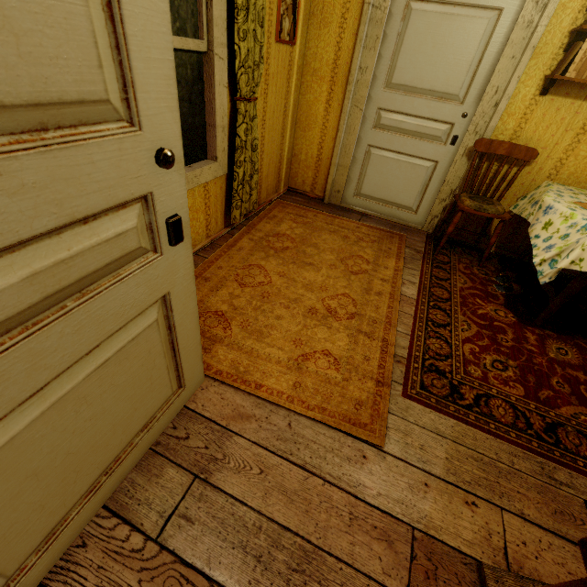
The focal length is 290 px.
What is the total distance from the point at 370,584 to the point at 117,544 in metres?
0.95

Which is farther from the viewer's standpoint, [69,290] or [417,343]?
[417,343]

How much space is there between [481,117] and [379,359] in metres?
2.67

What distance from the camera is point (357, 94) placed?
3.17 metres

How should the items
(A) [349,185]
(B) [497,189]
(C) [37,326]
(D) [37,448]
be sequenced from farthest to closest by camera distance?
(A) [349,185], (B) [497,189], (D) [37,448], (C) [37,326]

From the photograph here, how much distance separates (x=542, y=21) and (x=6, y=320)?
387cm

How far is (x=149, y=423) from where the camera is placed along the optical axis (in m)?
1.29

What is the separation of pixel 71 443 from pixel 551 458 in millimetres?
2211

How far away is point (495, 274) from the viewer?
304 centimetres

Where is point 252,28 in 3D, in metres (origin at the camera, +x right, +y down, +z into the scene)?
(-0.29, -1.91, 2.12)

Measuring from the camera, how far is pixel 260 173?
321 cm

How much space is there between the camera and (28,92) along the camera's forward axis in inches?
20.0

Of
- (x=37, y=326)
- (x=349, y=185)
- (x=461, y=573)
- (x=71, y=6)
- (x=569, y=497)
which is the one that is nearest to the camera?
(x=71, y=6)

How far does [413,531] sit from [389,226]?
10.2ft

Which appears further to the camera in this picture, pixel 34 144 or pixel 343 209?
pixel 343 209

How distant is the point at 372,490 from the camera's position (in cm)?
135

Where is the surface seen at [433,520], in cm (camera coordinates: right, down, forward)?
(61, 100, 129)

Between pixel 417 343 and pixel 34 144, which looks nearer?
pixel 34 144

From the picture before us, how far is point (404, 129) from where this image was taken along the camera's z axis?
322 cm

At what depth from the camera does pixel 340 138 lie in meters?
3.43

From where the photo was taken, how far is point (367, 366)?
1.88 m

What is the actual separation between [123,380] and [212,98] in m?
2.09

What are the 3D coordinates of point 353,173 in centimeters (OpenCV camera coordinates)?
(75, -150, 368)
